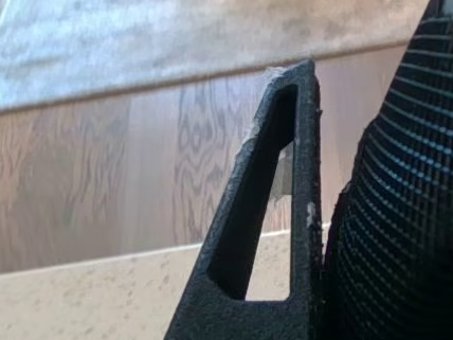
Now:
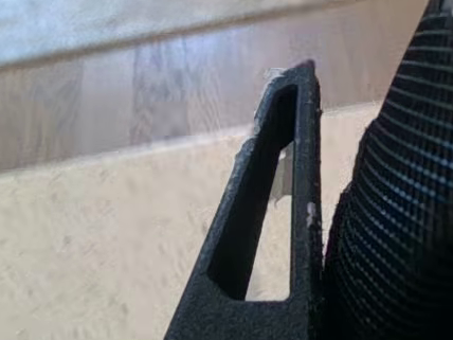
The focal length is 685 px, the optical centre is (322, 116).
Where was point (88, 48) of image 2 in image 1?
[135, 86]
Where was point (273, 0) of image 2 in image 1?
[313, 45]
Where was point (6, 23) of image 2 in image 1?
[59, 60]
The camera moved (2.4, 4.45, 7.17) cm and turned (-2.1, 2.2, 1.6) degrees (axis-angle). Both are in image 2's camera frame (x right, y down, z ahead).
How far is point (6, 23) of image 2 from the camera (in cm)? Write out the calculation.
Match in image 1: (59, 60)
Lens distortion: small
With the camera's turn undone = (59, 60) rotated by (2.1, -2.2, -1.6) degrees = (26, 41)
Shift in x = 26 - 6 = 20 px
Pixels from centre = 26 - 322 = -296 px
Depth = (focal length · move right - pixels from centre · move ahead) / shift = (685 · 2.4 - (-296) · 7.17) / 20 = (1644 - (-2122.32)) / 20 = 3766.32 / 20 = 188.3 cm
